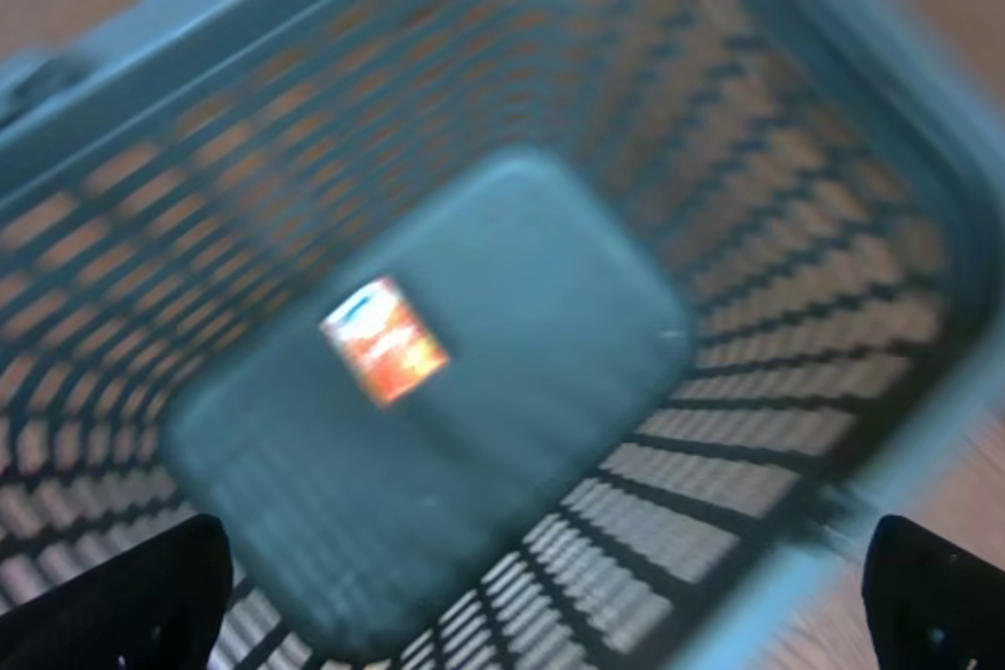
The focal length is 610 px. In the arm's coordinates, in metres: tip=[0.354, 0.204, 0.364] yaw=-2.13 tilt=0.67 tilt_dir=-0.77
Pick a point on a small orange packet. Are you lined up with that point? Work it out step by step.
Small orange packet: pixel (382, 341)
Spot straight below the gripper: (450, 475)
Error right in the picture ≈ -0.053 m
Error up in the picture ≈ 0.093 m
Picture right, in the arm's axes = (cos(yaw), sin(yaw)) = (cos(-2.13), sin(-2.13)) = (-0.531, -0.848)
Picture up, in the arm's axes = (-sin(yaw), cos(yaw)) = (0.848, -0.531)
Move = error right · picture right + error up · picture up = -0.053 · (-0.531, -0.848) + 0.093 · (0.848, -0.531) = (0.107, -0.004) m
Goal = tip + move = (0.354, 0.204) + (0.107, -0.004) = (0.461, 0.200) m
Length of the move = √(0.107² + (-0.004)²) = 0.107 m
Lined up (within 0.02 m)? 0.107 ≥ 0.02, so no
